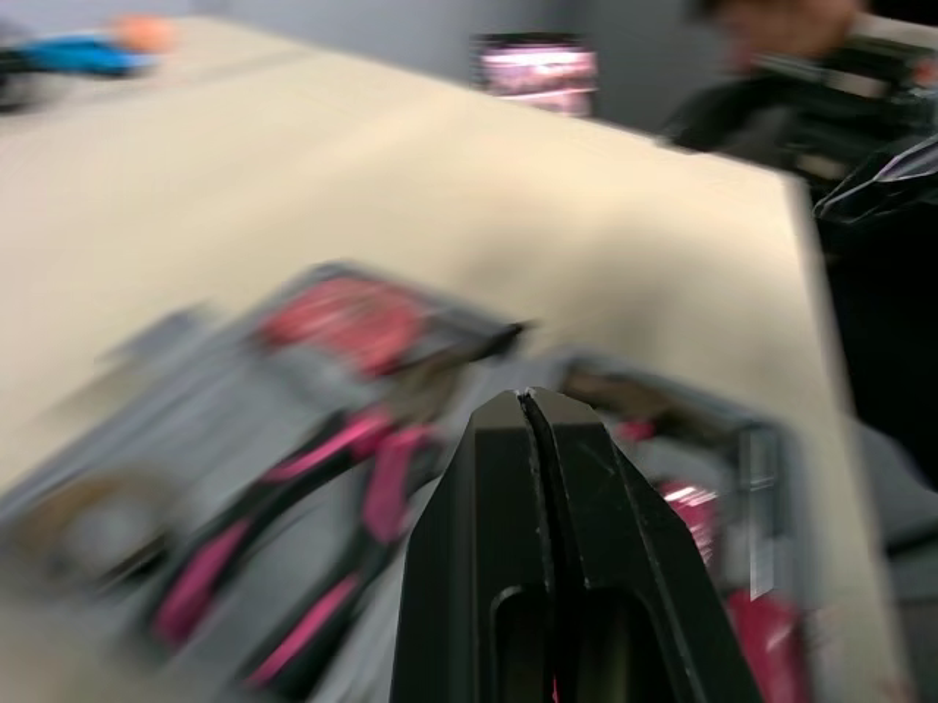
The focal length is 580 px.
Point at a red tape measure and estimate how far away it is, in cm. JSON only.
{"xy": [367, 322], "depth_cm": 27.2}
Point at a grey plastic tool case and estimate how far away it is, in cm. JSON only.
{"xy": [226, 409], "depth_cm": 22.3}
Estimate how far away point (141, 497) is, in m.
0.19
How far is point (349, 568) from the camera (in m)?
0.18
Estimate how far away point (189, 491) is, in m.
0.19
